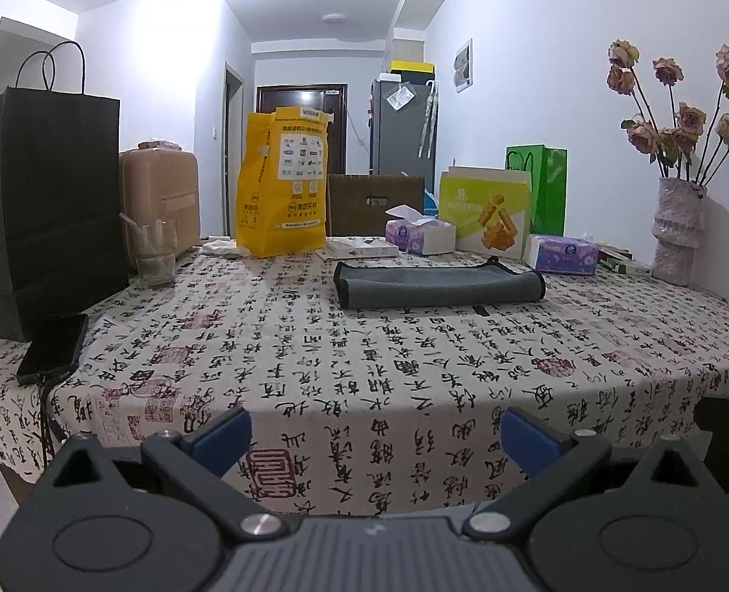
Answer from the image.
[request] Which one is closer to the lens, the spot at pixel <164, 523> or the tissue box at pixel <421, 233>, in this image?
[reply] The spot at pixel <164, 523> is closer.
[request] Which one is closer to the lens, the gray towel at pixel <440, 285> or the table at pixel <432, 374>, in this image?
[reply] The table is closer.
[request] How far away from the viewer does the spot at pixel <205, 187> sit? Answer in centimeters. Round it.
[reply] Its depth is about 306cm.
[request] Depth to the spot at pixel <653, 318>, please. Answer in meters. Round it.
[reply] That's 0.47m.
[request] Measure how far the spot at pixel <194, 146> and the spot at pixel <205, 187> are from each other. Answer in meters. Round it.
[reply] Just about 0.44m.
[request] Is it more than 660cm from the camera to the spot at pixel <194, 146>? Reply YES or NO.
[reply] NO
